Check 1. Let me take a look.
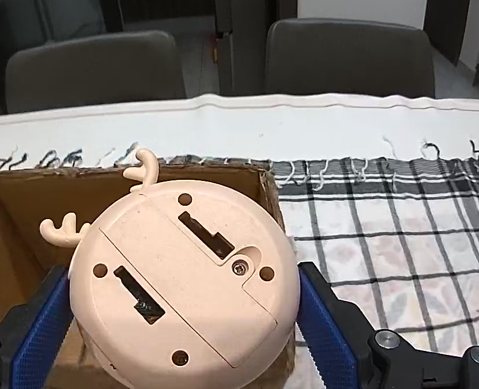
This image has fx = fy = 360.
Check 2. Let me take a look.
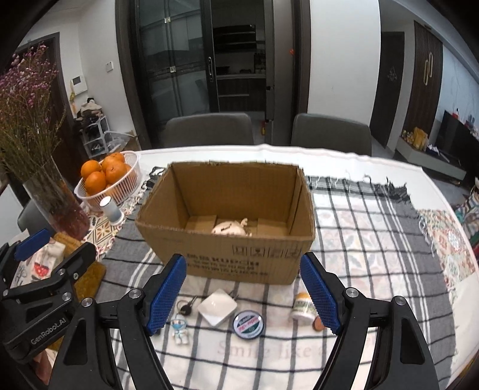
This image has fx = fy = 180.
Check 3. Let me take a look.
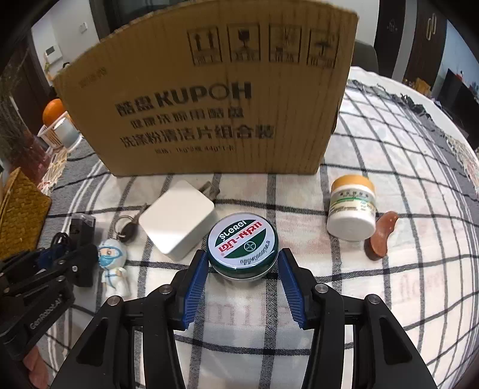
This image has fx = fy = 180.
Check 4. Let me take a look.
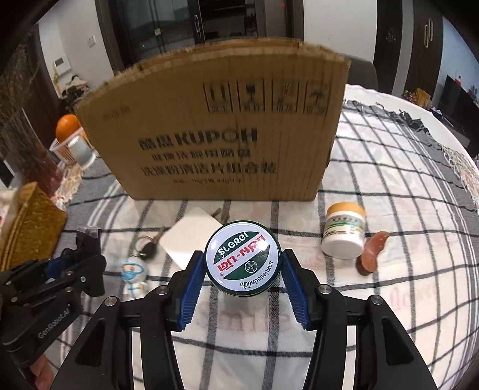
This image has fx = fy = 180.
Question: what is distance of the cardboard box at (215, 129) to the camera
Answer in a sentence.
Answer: The camera sees the cardboard box at (215, 129) at a depth of 12.3 cm.

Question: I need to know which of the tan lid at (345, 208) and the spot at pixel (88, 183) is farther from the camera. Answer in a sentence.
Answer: Given the tan lid at (345, 208) and the spot at pixel (88, 183), the farther one from the lens is the spot at pixel (88, 183).

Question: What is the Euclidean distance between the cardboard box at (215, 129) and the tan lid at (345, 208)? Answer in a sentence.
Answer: A straight line from the cardboard box at (215, 129) to the tan lid at (345, 208) would be 12.4 cm long.

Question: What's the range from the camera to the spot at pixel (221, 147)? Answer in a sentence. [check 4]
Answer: The spot at pixel (221, 147) is at a depth of 13.8 cm.

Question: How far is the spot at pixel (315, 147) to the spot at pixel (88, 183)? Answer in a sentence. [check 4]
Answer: The spot at pixel (88, 183) lies at a distance from the spot at pixel (315, 147) of about 37.8 cm.

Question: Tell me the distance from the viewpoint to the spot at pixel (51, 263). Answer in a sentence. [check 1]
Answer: The spot at pixel (51, 263) has a depth from the camera of 31.5 cm.

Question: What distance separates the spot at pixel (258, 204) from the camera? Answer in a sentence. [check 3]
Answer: Relative to the camera, the spot at pixel (258, 204) sits at a depth of 15.7 cm.

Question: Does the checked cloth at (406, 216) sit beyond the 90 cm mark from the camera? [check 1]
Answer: no

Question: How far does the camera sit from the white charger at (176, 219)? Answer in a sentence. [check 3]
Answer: The picture puts the white charger at (176, 219) at a depth of 13.0 cm.

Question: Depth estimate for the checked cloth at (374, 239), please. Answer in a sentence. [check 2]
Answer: The checked cloth at (374, 239) has a depth from the camera of 34.2 cm.

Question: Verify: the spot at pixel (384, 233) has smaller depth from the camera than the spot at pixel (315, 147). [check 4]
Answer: no

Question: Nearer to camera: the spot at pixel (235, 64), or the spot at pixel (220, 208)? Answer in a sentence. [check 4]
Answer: In the comparison between the spot at pixel (235, 64) and the spot at pixel (220, 208), the closer to the camera is the spot at pixel (235, 64).

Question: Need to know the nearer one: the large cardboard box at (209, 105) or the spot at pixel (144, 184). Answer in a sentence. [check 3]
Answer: Weighing the large cardboard box at (209, 105) against the spot at pixel (144, 184) for camera distance, the nearer is the large cardboard box at (209, 105).

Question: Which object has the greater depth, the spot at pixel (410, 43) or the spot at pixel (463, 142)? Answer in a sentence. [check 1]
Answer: Of the pair the spot at pixel (410, 43) and the spot at pixel (463, 142), the one farther out is the spot at pixel (410, 43).

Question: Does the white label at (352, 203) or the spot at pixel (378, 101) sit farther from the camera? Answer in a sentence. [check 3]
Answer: From the camera's viewpoint, the farther of the white label at (352, 203) and the spot at pixel (378, 101) is the spot at pixel (378, 101).

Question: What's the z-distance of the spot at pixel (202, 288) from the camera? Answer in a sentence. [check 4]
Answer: The range from the camera to the spot at pixel (202, 288) is 15.1 cm.

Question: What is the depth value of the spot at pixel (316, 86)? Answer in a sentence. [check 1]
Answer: The estimated depth of the spot at pixel (316, 86) from the camera is 63.8 cm.

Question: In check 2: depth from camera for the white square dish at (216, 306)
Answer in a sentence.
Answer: The picture puts the white square dish at (216, 306) at a depth of 25.5 cm.

